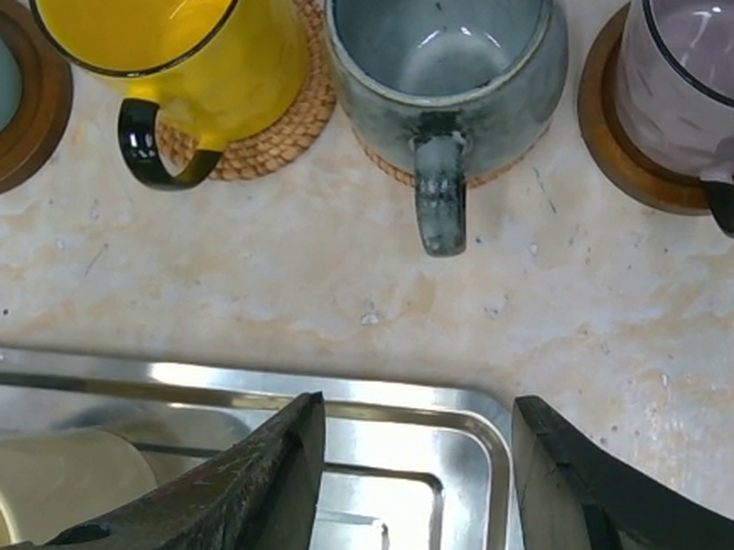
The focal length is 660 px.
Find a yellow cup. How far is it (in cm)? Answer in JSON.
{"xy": [167, 2], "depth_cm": 31.0}
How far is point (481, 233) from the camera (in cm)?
31.3
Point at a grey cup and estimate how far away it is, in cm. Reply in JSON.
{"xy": [444, 7], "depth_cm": 29.7}
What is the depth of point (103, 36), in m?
0.272
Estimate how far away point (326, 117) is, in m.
0.322
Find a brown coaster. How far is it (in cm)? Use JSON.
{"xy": [257, 156], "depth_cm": 32.2}
